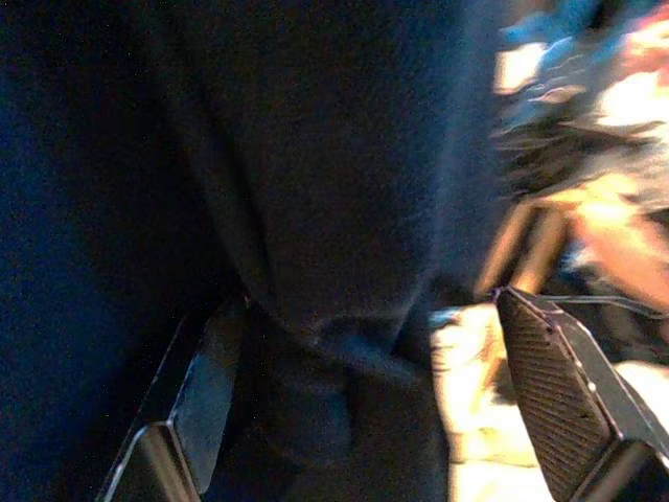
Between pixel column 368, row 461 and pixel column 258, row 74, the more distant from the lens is pixel column 368, row 461.
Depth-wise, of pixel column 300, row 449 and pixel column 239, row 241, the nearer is pixel column 239, row 241.
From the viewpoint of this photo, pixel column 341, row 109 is 6 centimeters away.
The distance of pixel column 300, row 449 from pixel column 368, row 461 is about 2 centimeters.
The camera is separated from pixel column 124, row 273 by 8 centimeters.
